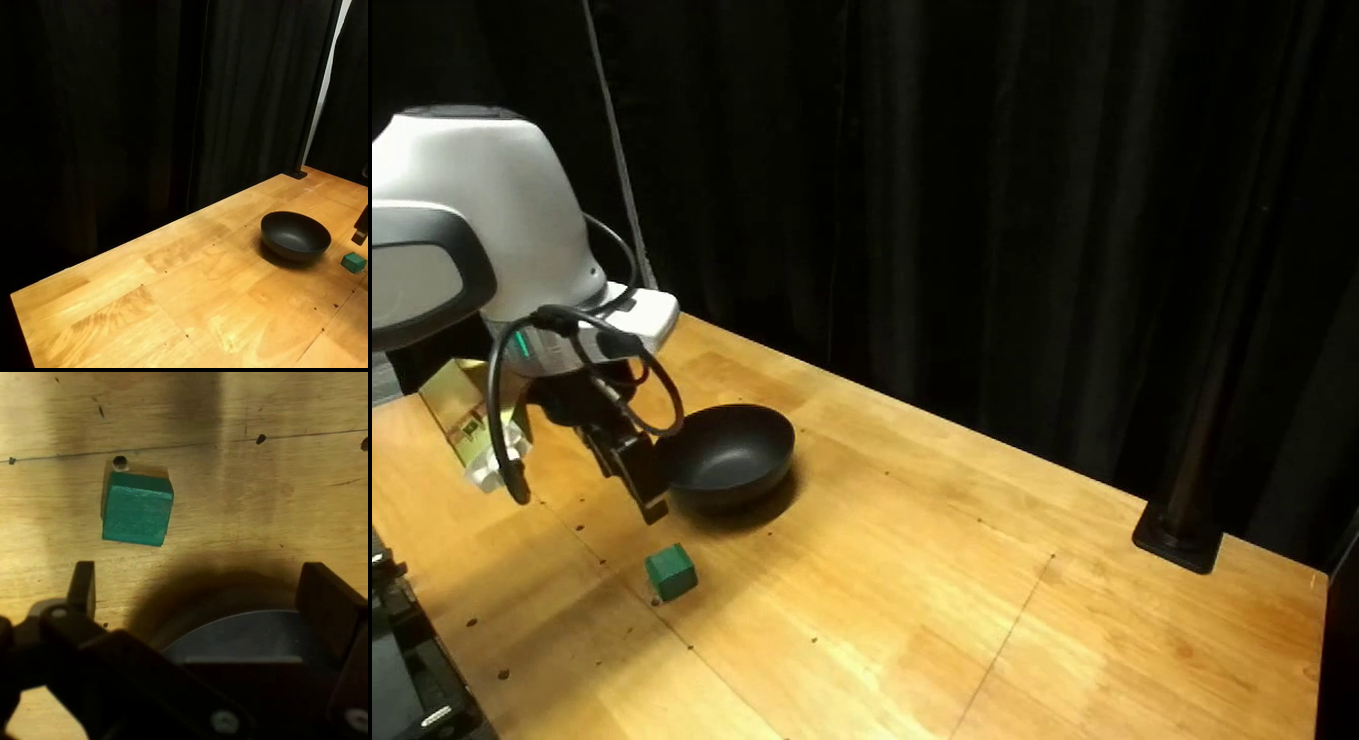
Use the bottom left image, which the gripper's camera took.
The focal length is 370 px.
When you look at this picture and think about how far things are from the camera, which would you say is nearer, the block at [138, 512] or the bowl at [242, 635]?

the block

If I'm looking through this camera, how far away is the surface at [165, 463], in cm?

23.6 centimetres

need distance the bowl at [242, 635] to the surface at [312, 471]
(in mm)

124 millimetres

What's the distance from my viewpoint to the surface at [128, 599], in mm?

282 millimetres

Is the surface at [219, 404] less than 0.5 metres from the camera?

yes

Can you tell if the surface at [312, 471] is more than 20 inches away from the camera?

no

